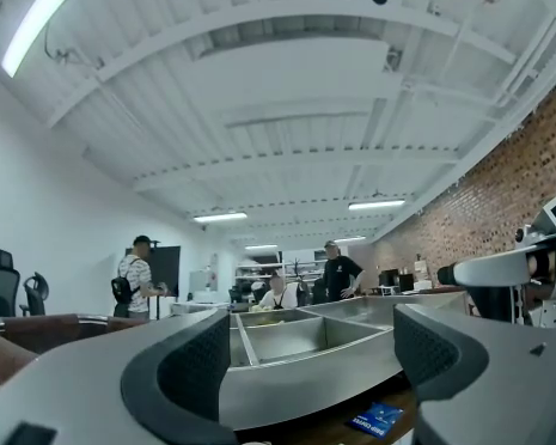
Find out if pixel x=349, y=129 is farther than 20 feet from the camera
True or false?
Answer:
False
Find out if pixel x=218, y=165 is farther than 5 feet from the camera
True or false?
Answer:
True
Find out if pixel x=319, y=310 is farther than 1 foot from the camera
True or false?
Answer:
True
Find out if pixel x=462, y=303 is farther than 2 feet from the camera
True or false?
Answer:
False
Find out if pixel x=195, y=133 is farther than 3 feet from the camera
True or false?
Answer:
True
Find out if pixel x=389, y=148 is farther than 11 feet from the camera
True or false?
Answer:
False
